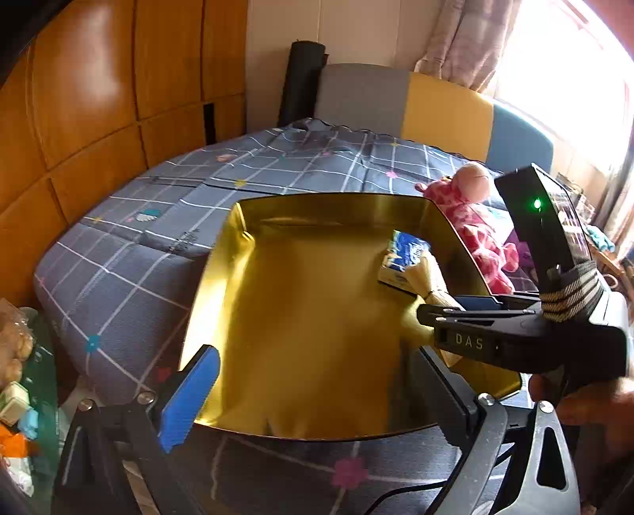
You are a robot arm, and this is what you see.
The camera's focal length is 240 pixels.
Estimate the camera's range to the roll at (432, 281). 7.7 in.
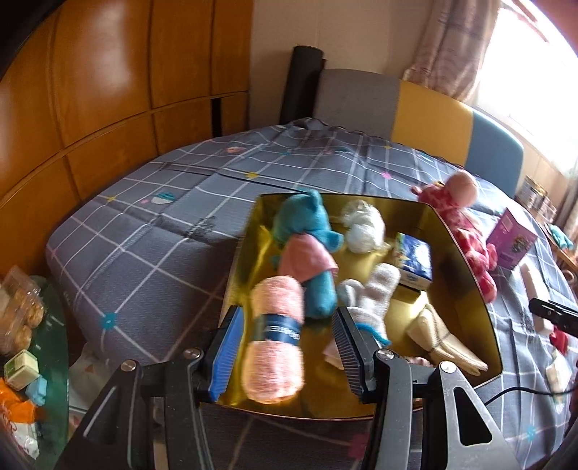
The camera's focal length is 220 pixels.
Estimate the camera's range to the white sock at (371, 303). 7.9 in.
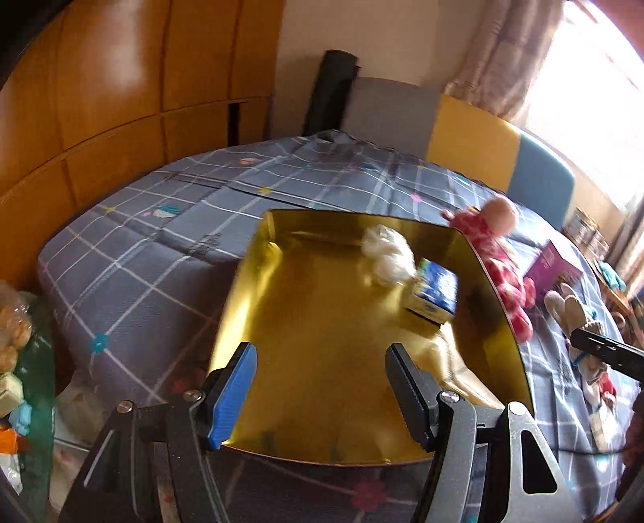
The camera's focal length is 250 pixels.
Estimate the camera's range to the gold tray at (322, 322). 10.0 in.
